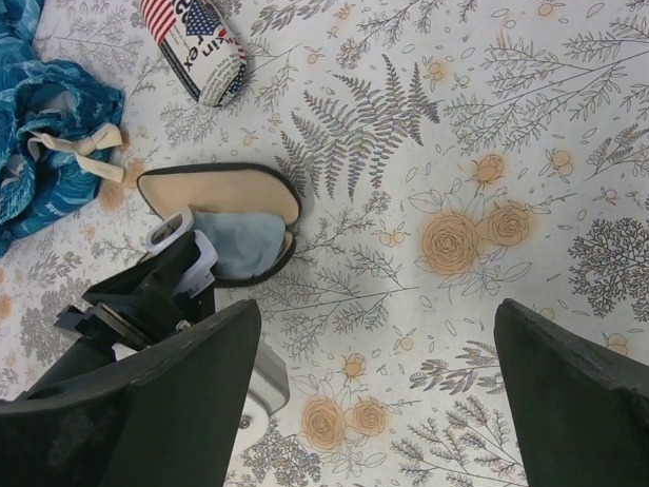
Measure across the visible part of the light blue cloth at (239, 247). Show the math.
Actual size ≈ 5.3 cm
Opposite edges: (239, 213), (239, 278)
Size in pixels = 278 − 213 = 65 px
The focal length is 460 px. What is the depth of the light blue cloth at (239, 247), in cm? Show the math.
Distance from the camera = focal length × actual size / size in pixels = 460 × 5.3 / 65 = 37.5 cm
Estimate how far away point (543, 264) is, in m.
0.287
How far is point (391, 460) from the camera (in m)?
0.329
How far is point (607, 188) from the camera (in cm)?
27.2
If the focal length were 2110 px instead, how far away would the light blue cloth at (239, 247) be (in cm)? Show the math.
Distance from the camera = focal length × actual size / size in pixels = 2110 × 5.3 / 65 = 172.0 cm
